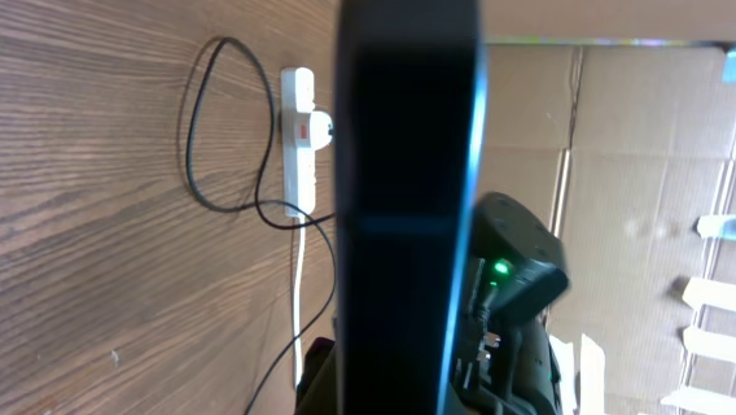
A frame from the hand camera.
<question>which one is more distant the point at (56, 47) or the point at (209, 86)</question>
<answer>point at (209, 86)</answer>
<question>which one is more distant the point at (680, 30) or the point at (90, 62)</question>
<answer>point at (680, 30)</answer>
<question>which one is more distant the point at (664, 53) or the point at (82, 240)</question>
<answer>point at (664, 53)</answer>
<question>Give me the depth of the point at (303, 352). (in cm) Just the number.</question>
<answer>72.3</answer>
